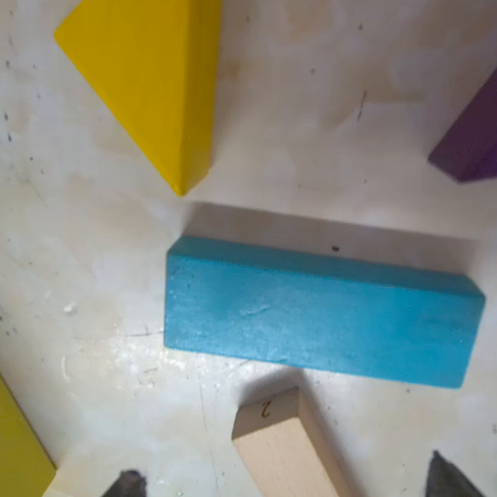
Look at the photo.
Not the length, the width: how wide is the light blue block seen at 260,303 in centimeters? No need to be exact. Use a full sentence.
The breadth of the light blue block seen at 260,303 is about 3 centimeters.

Check the length of the light blue block seen at 260,303. I need it in centimeters. No need to be exact. Use a full sentence.
The estimate for the length of the light blue block seen at 260,303 is 9 centimeters.

How far off is the light blue block seen at 260,303 from whoever took this picture in centimeters? No need to be exact. Use a full sentence.
Relative to the camera, the light blue block seen at 260,303 sits at a depth of 12 centimeters.

